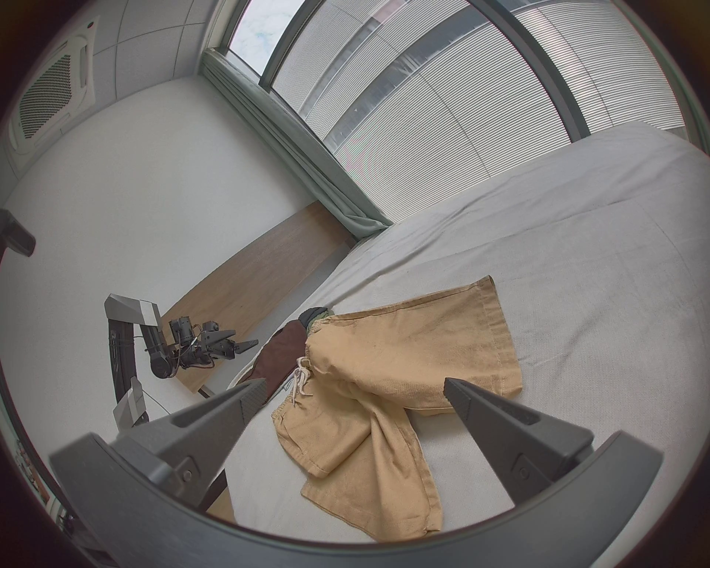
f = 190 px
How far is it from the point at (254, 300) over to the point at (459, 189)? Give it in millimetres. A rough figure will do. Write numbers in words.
one thousand three hundred forty-five millimetres

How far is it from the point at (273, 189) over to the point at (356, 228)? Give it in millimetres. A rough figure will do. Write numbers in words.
six hundred eighty-four millimetres

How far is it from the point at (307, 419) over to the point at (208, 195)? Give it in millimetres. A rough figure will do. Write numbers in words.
one thousand three hundred fifty-three millimetres

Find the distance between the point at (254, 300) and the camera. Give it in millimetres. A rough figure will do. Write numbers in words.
one thousand five millimetres

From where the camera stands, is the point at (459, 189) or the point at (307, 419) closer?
the point at (307, 419)

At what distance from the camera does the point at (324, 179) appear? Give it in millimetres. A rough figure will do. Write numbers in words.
one thousand two hundred forty-one millimetres

